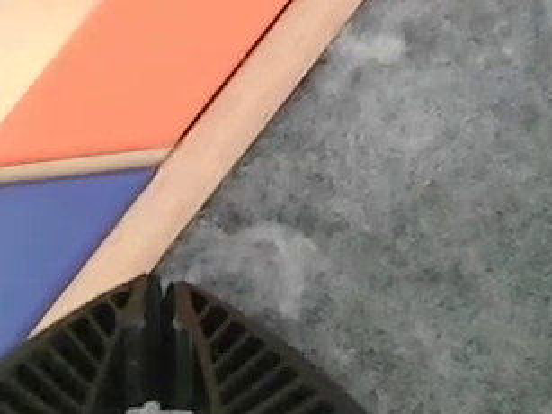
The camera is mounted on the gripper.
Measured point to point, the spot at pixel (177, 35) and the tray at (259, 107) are 2.0 cm apart.
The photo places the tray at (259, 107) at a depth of 14.9 cm.
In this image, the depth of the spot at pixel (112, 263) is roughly 14.4 cm.
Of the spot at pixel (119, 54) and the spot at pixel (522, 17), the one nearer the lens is the spot at pixel (119, 54).
